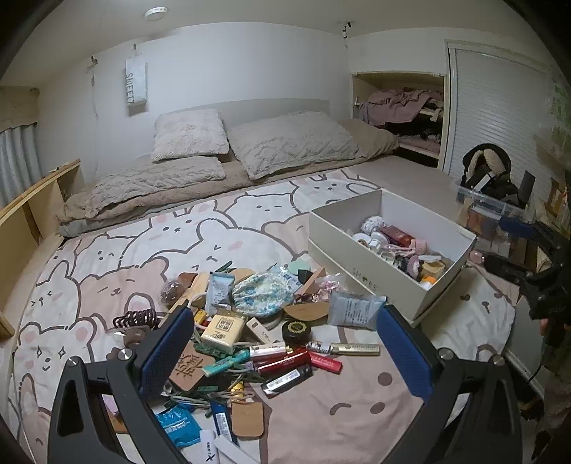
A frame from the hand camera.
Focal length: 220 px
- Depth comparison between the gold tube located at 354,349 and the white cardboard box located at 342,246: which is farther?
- the white cardboard box
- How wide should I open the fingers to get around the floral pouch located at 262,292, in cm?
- 11.3 cm
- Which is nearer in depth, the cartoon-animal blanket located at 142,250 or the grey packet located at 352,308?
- the grey packet
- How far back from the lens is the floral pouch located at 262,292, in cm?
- 39.4 cm
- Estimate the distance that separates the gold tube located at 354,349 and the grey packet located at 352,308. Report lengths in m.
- 0.071 m
